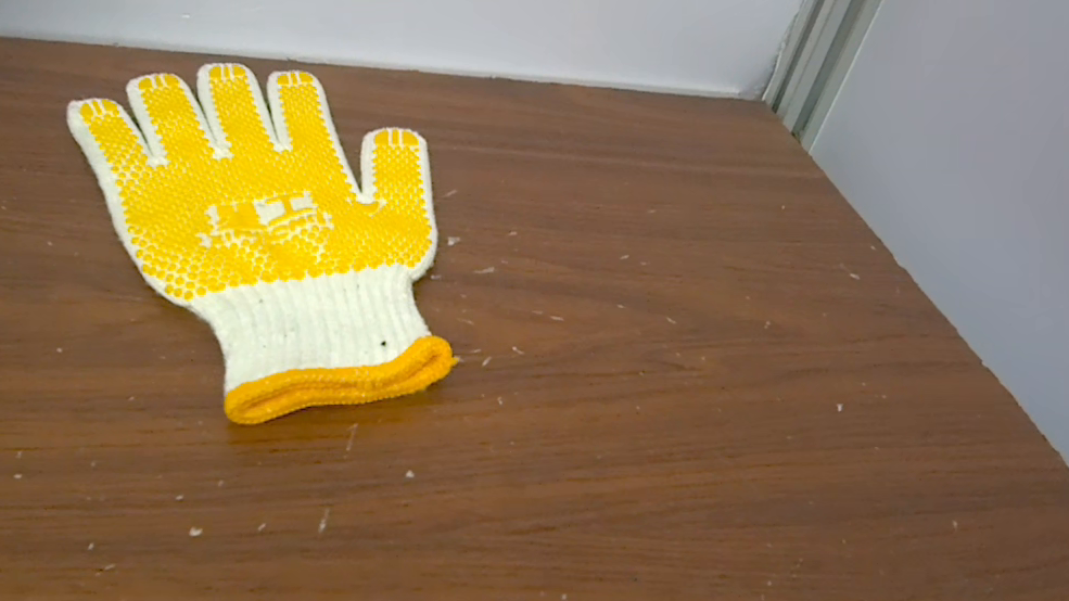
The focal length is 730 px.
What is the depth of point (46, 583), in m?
0.189
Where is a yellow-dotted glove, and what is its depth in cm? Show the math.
Pixel: (291, 255)
Endpoints: (136, 262), (432, 205)
Size in pixels = √((432 - 136)² + (262 - 205)²) = 301 px
True size ≈ 12.3 cm
Depth = focal length · true size / size in pixels = 730 · 12.3 / 301 = 29.8 cm
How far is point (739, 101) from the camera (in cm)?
46.3
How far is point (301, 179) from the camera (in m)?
0.320
